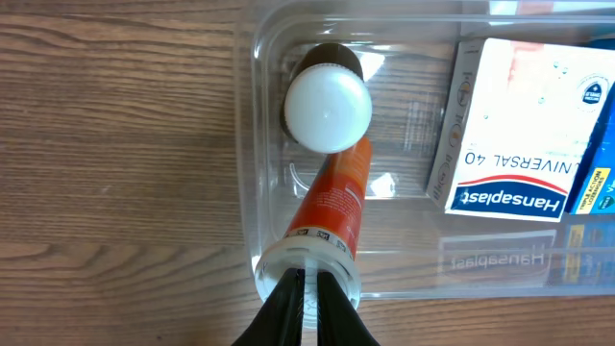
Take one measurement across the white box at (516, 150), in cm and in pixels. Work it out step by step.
True size ≈ 10.5 cm
Edge pixels: (502, 217), (540, 44)
Apparent size = sqrt((540 - 502)^2 + (217 - 44)^2) = 177 px
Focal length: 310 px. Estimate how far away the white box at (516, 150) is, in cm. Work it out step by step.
Distance = focal length * true size / apparent size = 310 * 10.5 / 177 = 18.4 cm
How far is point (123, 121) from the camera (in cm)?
21.4
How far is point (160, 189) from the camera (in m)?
0.230
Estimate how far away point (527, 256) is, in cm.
26.4
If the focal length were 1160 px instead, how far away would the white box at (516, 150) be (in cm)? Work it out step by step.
Distance = focal length * true size / apparent size = 1160 * 10.5 / 177 = 68.8 cm
